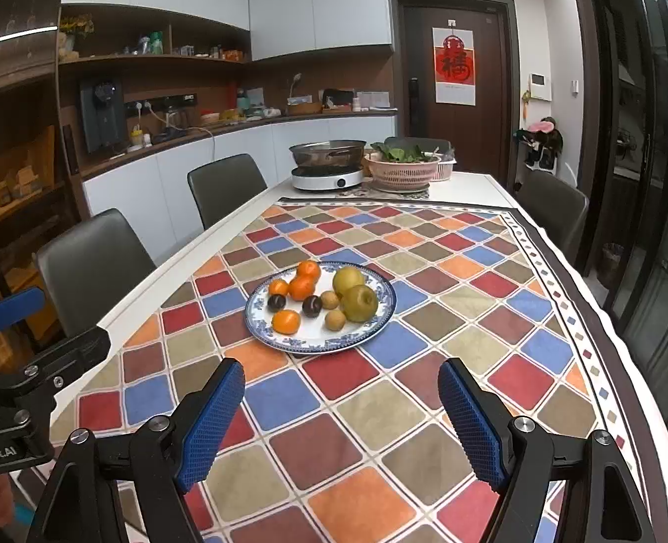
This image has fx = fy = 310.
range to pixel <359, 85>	2.0 m.
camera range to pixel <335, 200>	0.9 m.
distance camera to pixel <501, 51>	1.7 m.
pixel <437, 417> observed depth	0.3 m.
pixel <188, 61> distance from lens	1.4 m.
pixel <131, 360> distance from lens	0.4 m.
